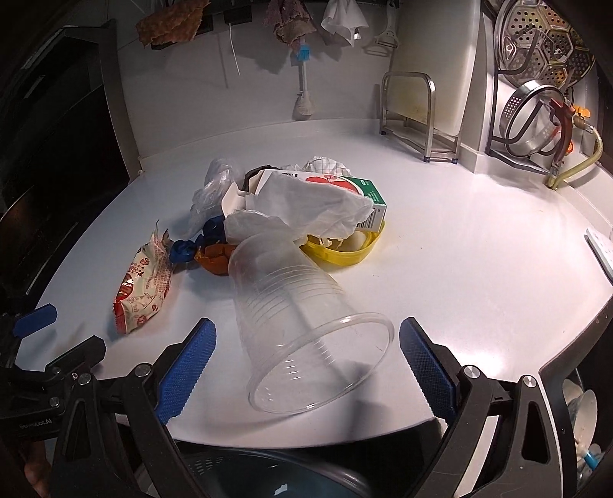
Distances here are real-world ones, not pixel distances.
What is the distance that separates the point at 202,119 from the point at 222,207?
47.3 cm

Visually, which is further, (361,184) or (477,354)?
(361,184)

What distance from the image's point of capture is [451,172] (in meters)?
0.33

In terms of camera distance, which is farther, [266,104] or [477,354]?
[266,104]

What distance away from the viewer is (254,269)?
0.13 m

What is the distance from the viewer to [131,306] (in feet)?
0.46

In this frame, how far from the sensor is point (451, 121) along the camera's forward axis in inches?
10.60

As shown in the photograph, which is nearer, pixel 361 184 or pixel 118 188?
pixel 361 184

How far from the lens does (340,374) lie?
4.90 inches

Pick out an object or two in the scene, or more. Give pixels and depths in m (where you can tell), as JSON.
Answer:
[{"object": "clear plastic cup", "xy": [302, 326]}, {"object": "metal rack", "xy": [421, 114], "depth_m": 0.335}, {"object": "yellow lid", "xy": [344, 256], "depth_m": 0.180}, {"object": "wrapper", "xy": [143, 287], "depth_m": 0.159}, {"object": "white cutting board", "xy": [433, 57]}]

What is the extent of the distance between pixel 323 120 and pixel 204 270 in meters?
0.48

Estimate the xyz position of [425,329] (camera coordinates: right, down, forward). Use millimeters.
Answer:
(79, 45, 139)

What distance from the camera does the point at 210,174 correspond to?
0.630ft

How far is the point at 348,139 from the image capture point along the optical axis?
0.47 m

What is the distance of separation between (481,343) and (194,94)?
67.5cm

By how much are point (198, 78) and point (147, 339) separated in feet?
1.88

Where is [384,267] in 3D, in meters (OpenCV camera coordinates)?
(0.061, 0.005, 0.184)

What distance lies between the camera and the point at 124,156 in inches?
16.47
